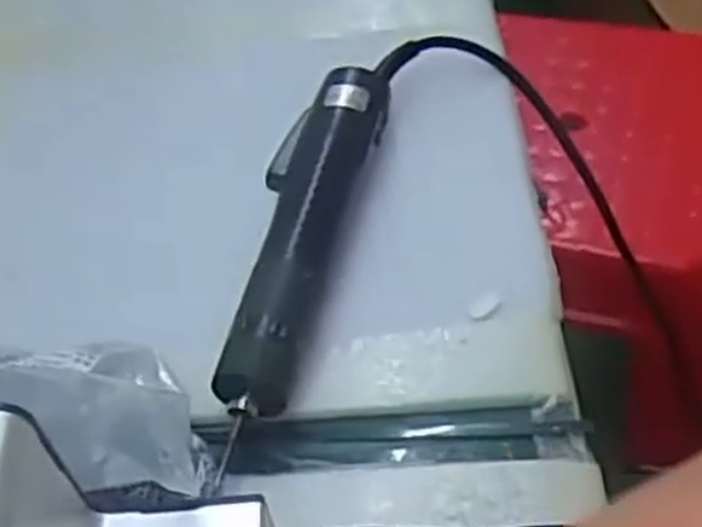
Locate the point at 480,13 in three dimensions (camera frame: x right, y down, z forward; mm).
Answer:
(78, -150, 586)

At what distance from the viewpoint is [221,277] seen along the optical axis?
628mm

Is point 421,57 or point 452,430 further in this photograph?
point 421,57

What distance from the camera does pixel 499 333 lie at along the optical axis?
0.437 metres

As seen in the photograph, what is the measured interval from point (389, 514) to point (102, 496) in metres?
0.120

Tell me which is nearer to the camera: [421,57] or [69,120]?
[421,57]

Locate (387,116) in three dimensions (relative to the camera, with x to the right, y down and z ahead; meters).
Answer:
(0.019, -0.078, 0.516)

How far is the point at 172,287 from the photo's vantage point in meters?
0.631

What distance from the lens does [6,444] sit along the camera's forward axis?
25.8 centimetres

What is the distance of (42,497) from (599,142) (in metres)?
0.667

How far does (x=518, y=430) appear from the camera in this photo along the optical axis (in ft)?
1.343

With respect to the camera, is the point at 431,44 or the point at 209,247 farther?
the point at 209,247

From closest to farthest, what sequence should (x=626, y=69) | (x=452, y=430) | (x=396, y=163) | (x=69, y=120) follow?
(x=452, y=430)
(x=396, y=163)
(x=69, y=120)
(x=626, y=69)

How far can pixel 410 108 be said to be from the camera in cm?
53.2

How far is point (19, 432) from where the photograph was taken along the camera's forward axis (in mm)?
263

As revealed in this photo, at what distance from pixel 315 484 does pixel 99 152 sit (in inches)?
12.50

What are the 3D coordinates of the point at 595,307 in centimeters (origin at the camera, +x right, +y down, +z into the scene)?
(19.0, 3.4, 75.9)

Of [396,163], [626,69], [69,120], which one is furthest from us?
[626,69]

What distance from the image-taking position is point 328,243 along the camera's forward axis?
1.474 feet

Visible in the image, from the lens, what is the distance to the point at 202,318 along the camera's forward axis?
632 millimetres

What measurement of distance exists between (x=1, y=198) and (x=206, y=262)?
0.445 ft

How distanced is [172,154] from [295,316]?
0.761 ft

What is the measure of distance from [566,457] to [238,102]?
328mm
